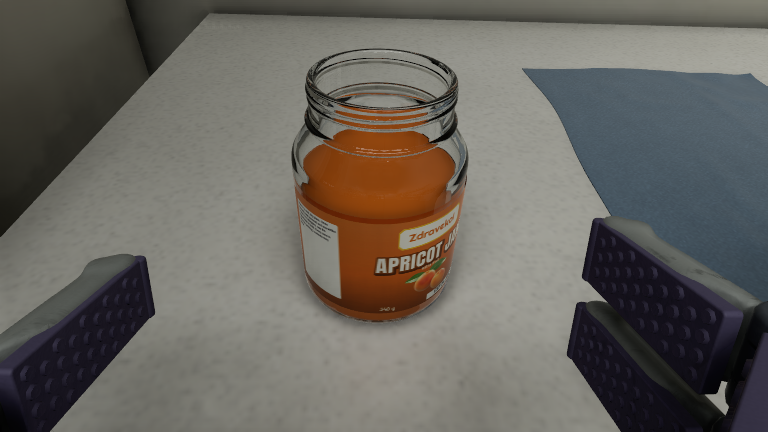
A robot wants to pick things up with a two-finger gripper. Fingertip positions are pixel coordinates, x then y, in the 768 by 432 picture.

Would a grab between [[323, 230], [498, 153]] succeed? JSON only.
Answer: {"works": false, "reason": "slips"}

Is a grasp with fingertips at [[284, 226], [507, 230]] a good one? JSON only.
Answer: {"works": false, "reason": "misses"}

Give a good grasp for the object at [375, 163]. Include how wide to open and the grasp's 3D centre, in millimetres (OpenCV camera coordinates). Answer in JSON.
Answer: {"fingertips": [[299, 122], [487, 191]], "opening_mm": 88, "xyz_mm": [0, -25, 180]}

